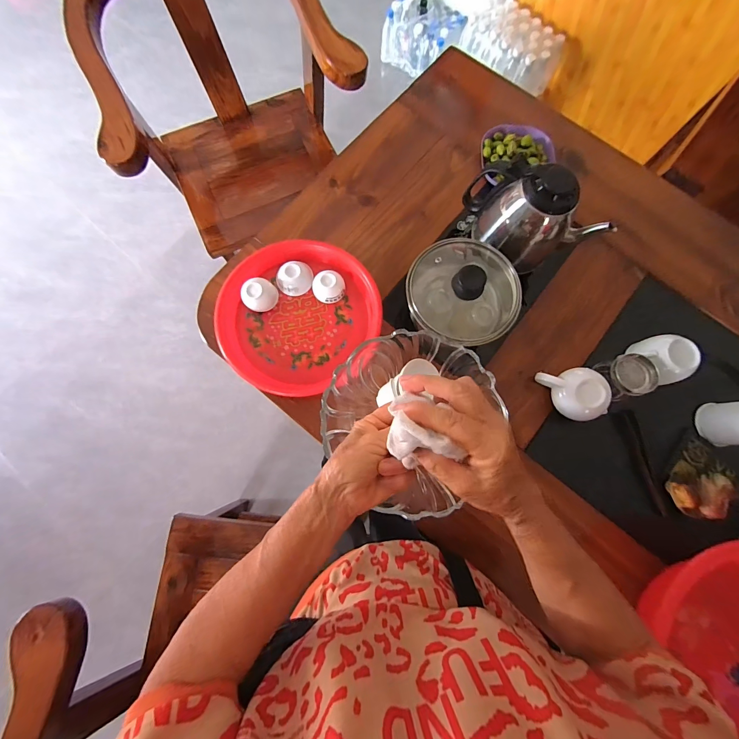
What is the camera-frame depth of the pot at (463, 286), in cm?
50.5
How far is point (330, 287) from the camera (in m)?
0.54
